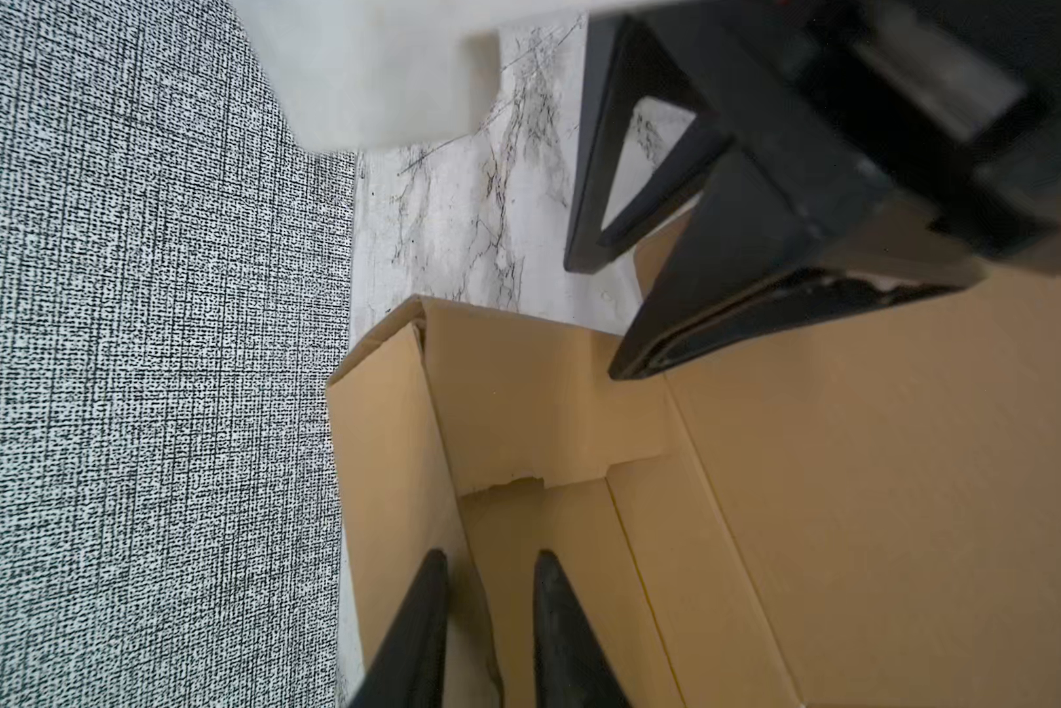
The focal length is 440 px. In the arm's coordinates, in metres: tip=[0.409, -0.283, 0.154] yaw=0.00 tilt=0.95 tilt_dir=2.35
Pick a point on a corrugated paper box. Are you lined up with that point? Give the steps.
Corrugated paper box: at (816, 512)
Going straight down, the gripper lands at: (483, 580)
Error right in the picture ≈ 0.038 m
Error up in the picture ≈ -0.006 m, after correcting for the viewing angle (in raw pixels, the point is above the landing spot)
Picture right, in the arm's axes = (cos(yaw), sin(yaw)) = (cos(0.00), sin(0.00)) = (1.000, 0.000)
Picture up, in the arm's axes = (-sin(yaw), cos(yaw)) = (0.000, 1.000)
Move = error right × picture right + error up × picture up = 0.038 × (1.000, 0.000) + (-0.006) × (0.000, 1.000) = (0.038, -0.006) m
New position = tip + move = (0.409, -0.283) + (0.038, -0.006) = (0.447, -0.289) m
Length of the move = √(0.038² + (-0.006)²) = 0.038 m
Lined up (within 0.02 m)? 0.038 ≥ 0.02, so no
